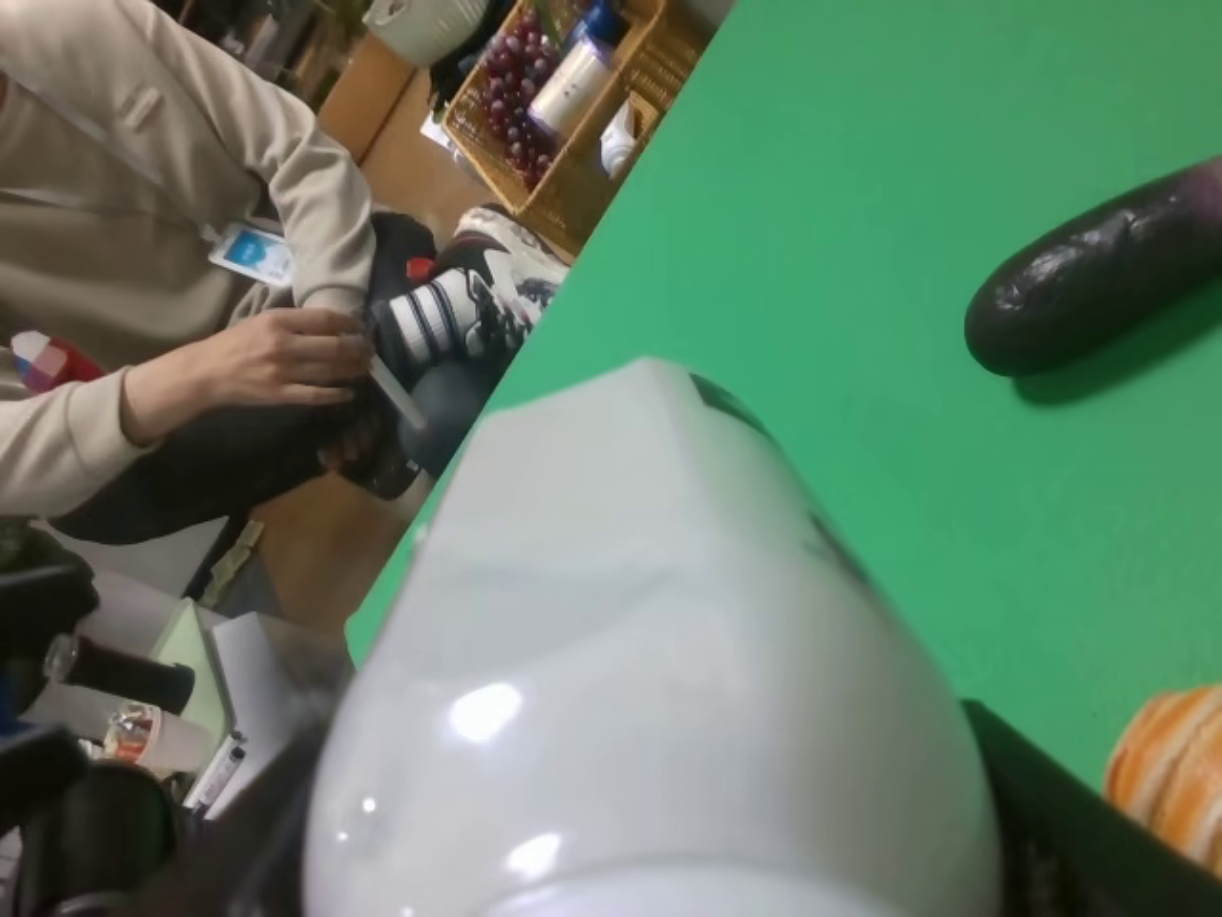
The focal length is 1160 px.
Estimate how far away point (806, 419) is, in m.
0.523
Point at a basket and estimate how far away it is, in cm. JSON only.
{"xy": [663, 42], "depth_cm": 102.8}
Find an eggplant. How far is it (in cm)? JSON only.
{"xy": [1135, 253], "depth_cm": 37.9}
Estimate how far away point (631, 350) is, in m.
0.655
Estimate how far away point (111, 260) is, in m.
1.087
